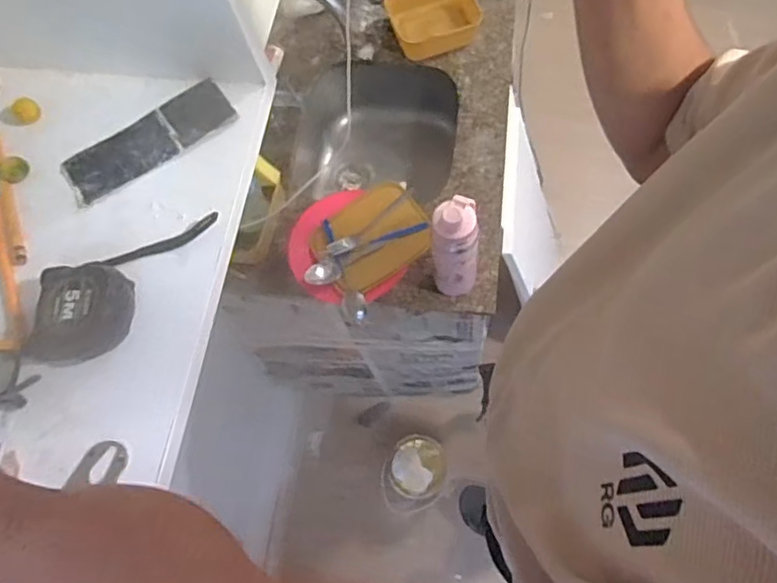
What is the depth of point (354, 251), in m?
1.01
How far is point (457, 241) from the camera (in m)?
0.98
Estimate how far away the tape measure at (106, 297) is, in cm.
45.5
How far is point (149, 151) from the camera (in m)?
0.52
